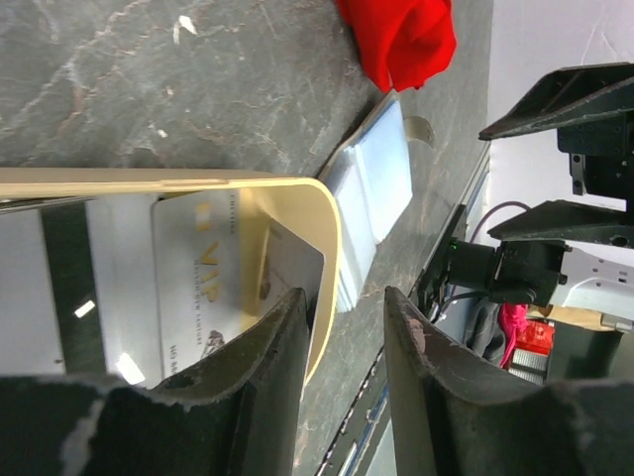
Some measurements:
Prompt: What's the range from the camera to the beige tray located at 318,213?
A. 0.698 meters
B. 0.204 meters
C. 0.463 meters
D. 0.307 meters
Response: B

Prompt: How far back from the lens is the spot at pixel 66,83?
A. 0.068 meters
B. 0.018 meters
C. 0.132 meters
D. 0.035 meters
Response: C

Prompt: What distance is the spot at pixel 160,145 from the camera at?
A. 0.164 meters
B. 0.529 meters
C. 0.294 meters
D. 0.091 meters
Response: A

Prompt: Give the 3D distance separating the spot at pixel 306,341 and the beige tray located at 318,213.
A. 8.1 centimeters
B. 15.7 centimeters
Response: A

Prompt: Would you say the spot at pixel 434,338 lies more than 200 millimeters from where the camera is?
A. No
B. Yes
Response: A

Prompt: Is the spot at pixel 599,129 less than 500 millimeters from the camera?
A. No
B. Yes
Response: B

